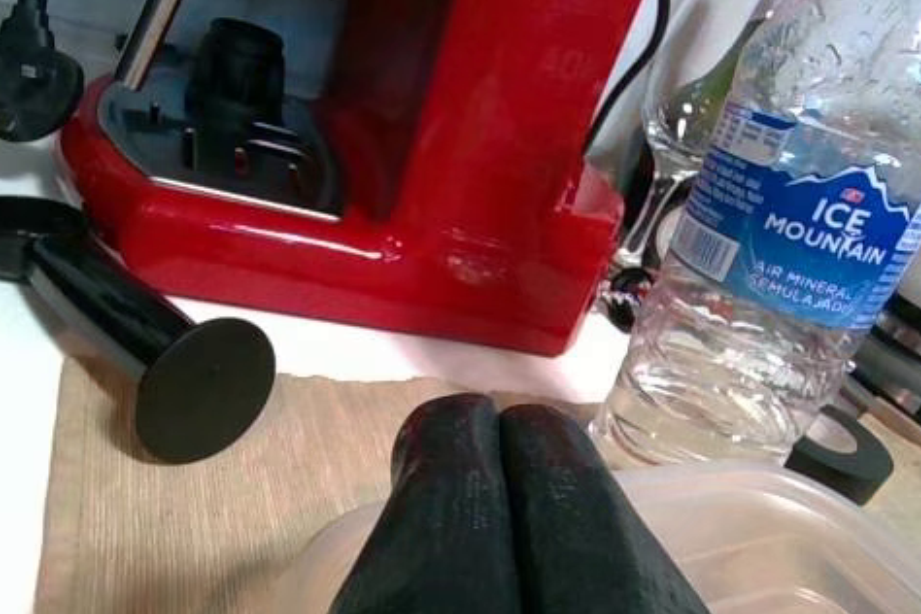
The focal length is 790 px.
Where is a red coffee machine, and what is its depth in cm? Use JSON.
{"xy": [424, 201], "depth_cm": 32.7}
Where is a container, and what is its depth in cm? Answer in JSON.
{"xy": [799, 589], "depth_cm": 20.1}
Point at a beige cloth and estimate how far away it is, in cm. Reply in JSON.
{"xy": [160, 556], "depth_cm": 20.4}
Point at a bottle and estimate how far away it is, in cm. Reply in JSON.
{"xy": [873, 84], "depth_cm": 19.4}
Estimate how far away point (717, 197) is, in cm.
21.8
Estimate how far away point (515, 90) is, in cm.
31.0
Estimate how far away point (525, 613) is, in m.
0.063
